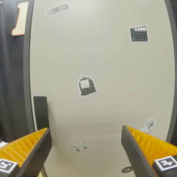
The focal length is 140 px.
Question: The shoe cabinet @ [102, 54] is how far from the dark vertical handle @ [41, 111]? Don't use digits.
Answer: one hundred ninety-seven millimetres

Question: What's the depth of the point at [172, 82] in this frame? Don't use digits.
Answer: three hundred three millimetres

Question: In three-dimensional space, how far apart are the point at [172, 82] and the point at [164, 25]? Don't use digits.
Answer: one hundred sixty-one millimetres

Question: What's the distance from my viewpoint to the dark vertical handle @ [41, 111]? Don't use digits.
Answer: three hundred six millimetres

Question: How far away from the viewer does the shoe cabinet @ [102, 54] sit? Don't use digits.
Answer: three hundred millimetres

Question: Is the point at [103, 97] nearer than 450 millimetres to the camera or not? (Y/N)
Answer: Y

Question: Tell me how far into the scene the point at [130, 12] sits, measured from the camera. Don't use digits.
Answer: two hundred eighty-three millimetres

